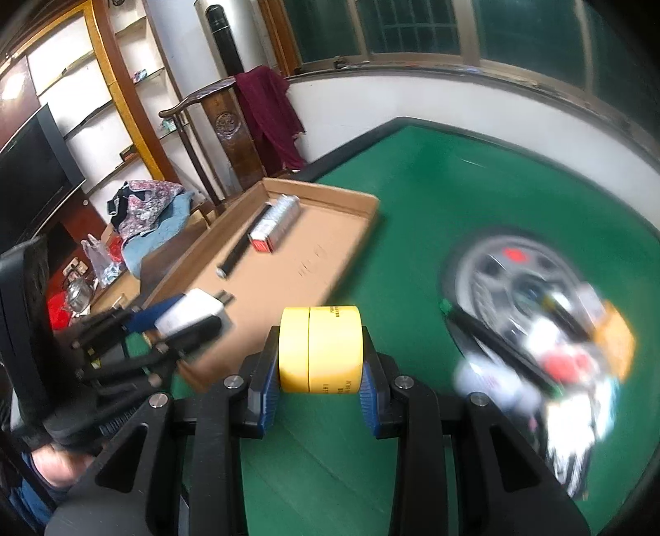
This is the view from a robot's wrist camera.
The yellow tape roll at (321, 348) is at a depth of 9.7cm.
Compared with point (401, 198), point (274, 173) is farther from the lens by 71.8cm.
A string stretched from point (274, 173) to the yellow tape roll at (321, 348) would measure 111.2cm.
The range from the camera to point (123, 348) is 28.3cm.
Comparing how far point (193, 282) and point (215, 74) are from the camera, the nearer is point (193, 282).
